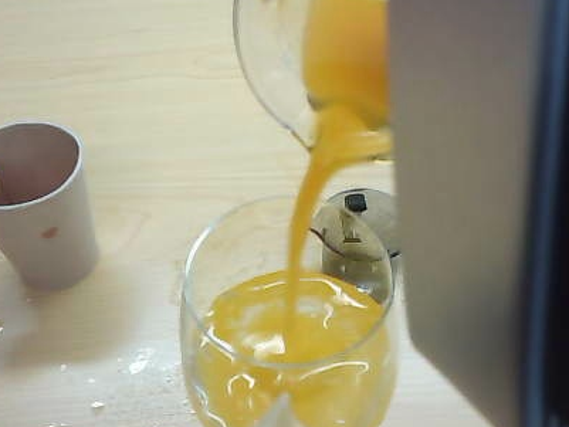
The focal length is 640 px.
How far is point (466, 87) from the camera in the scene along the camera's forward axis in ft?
0.22

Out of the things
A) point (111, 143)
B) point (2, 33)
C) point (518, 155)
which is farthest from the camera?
point (2, 33)

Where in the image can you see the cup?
(291, 33)

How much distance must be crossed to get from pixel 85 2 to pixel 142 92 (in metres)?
0.17

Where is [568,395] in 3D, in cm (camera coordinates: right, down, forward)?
(3.3, 2.1, 7.4)

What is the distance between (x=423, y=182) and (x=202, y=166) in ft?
1.45

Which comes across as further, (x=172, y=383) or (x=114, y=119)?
(x=114, y=119)

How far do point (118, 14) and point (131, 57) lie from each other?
77 millimetres

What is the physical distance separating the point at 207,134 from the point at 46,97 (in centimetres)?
15.4

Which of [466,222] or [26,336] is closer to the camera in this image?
[466,222]

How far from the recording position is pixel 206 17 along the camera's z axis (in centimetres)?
65.1

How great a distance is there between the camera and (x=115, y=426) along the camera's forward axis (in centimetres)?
37.2

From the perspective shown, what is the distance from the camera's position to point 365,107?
0.512 feet

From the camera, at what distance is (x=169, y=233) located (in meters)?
0.47

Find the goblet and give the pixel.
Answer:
(291, 359)

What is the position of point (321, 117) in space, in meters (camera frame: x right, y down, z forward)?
(0.009, -0.024, 0.157)

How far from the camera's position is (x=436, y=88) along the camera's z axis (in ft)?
0.23

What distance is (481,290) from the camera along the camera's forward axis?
0.250ft

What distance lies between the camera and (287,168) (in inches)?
20.03
